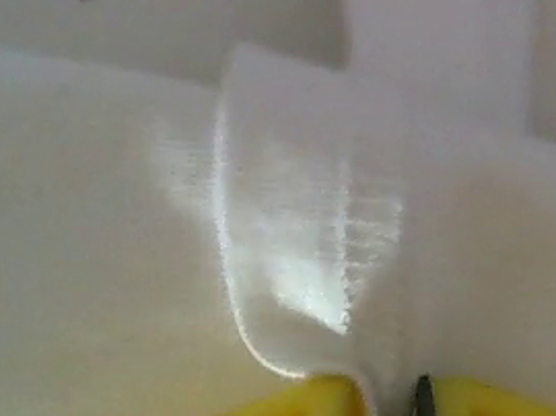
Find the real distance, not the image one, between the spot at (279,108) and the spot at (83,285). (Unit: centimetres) ~3.9 cm
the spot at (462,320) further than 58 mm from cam yep
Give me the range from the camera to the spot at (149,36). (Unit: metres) The spot at (149,36) sits about 0.115 m away.
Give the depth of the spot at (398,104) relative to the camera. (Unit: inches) Estimated at 4.2 in.
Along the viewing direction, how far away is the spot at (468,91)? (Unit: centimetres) 10.9 cm.
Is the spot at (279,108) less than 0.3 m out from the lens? yep
